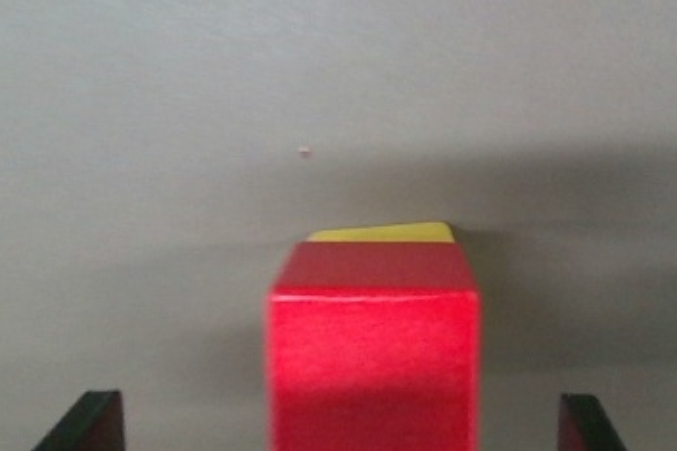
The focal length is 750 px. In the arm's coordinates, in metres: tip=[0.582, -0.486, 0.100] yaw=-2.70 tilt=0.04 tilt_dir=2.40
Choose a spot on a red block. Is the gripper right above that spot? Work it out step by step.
Red block: at (371, 379)
Spot straight below the gripper: (346, 376)
Error right in the picture ≈ 0.006 m
Error up in the picture ≈ -0.001 m
Picture right, in the arm's axes = (cos(yaw), sin(yaw)) = (cos(-2.70), sin(-2.70)) = (-0.904, -0.427)
Picture up, in the arm's axes = (-sin(yaw), cos(yaw)) = (0.427, -0.904)
Move = error right × picture right + error up × picture up = 0.006 × (-0.904, -0.427) + (-0.001) × (0.427, -0.904) = (-0.006, -0.002) m
Goal = tip + move = (0.582, -0.486) + (-0.006, -0.002) = (0.576, -0.488) m
Distance to move = √((-0.006)² + (-0.002)²) = 0.006 m
Lined up (within 0.02 m)? 0.006 < 0.02, so yes
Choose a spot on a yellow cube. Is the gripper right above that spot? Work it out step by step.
Yellow cube: at (378, 233)
Spot straight below the gripper: (346, 376)
Error right in the picture ≈ 0.009 m
Error up in the picture ≈ 0.011 m
Picture right, in the arm's axes = (cos(yaw), sin(yaw)) = (cos(-2.70), sin(-2.70)) = (-0.904, -0.427)
Picture up, in the arm's axes = (-sin(yaw), cos(yaw)) = (0.427, -0.904)
Move = error right × picture right + error up × picture up = 0.009 × (-0.904, -0.427) + 0.011 × (0.427, -0.904) = (-0.003, -0.014) m
Goal = tip + move = (0.582, -0.486) + (-0.003, -0.014) = (0.579, -0.500) m
Distance to move = √((-0.003)² + (-0.014)²) = 0.014 m
Lined up (within 0.02 m)? 0.014 < 0.02, so yes
